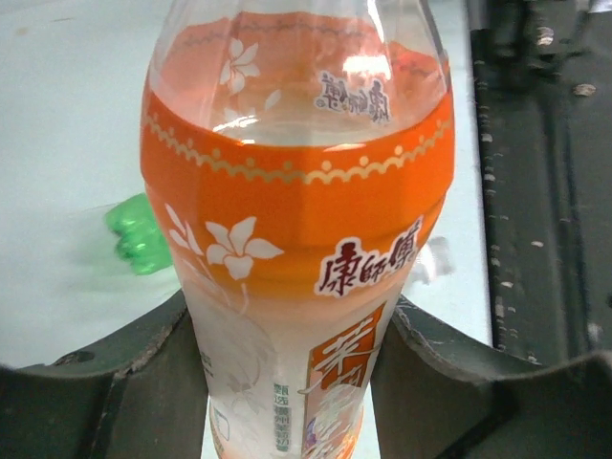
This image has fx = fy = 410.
(1) For this image, is the camera closer to pixel (592, 262) or not, when compared with the orange bottle located at (297, 220)?
Solution: No
(2) Estimate the distance between the camera and pixel (284, 290). Round it. Reply in plain English.
Solution: Approximately 7 cm.
(3) Tell me how much more distant pixel (521, 207) is than pixel (233, 310). Round it. Reply in plain English.
Solution: That's about 24 cm.
(4) depth of pixel (571, 279)
Round it. Reply in plain English.
Solution: I'd estimate 30 cm.
